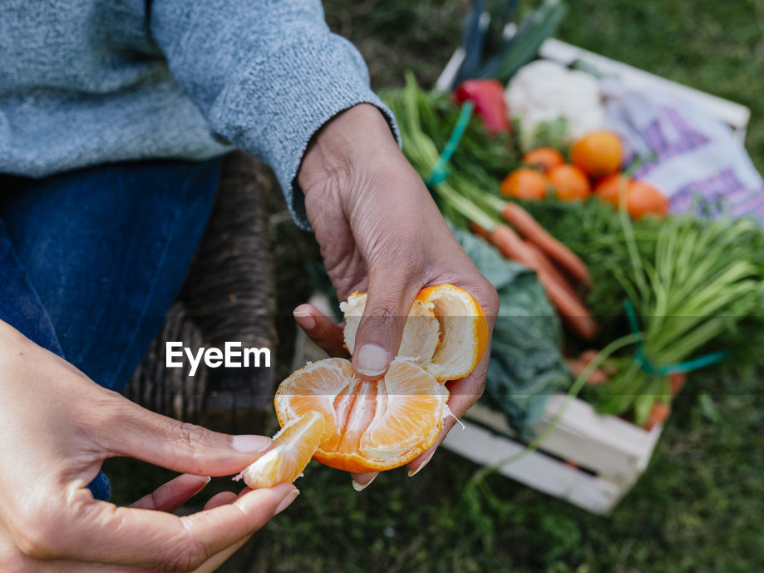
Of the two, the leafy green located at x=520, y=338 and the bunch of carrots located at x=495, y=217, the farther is the bunch of carrots.
